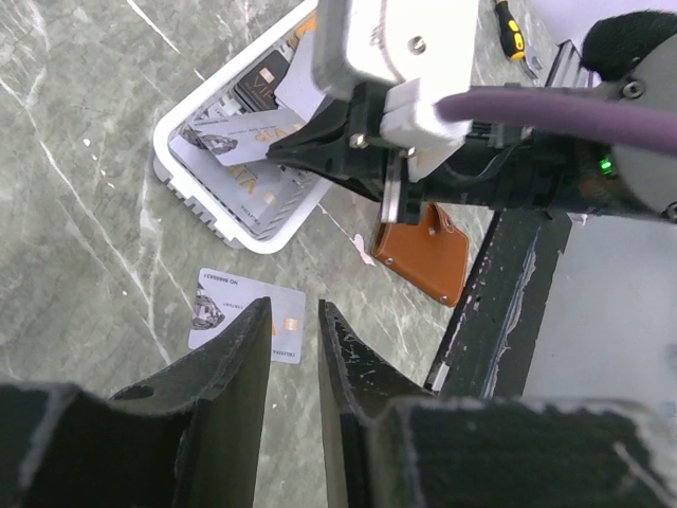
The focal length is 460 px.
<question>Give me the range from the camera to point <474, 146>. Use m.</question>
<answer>Roughly 0.198 m.</answer>
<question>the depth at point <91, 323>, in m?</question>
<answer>Roughly 0.252 m.</answer>
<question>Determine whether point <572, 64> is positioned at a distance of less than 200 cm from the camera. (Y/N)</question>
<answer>Y.</answer>
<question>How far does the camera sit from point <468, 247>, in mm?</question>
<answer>Roughly 467 mm.</answer>
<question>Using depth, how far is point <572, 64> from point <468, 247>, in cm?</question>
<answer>Roughly 51.3 cm.</answer>
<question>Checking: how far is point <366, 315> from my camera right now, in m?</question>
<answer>Roughly 0.384 m.</answer>
